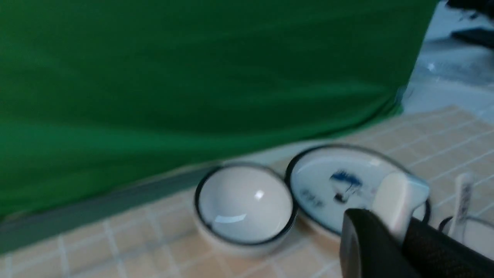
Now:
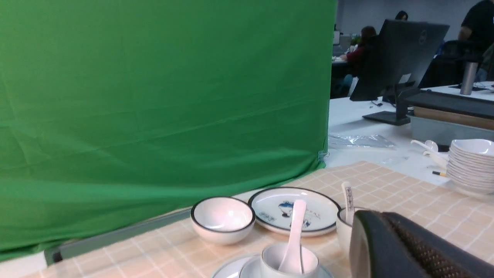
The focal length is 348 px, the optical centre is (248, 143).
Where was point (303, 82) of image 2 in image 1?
out of view
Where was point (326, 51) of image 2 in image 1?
out of view
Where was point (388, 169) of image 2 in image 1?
[492, 124]
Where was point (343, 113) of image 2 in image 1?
hidden
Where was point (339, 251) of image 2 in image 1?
hidden
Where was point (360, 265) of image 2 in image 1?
on the gripper
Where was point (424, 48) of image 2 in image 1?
out of view
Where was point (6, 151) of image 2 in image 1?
out of view
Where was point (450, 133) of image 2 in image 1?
out of view
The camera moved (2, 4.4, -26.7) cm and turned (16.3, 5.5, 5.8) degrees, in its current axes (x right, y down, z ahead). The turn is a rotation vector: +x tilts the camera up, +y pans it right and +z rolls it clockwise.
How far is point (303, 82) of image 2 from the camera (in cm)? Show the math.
In image 1: out of view, so can't triangulate
Estimated depth ≈ 84.1 cm
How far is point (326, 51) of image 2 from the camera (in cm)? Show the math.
In image 1: out of view, so can't triangulate
Estimated depth ≈ 86.1 cm
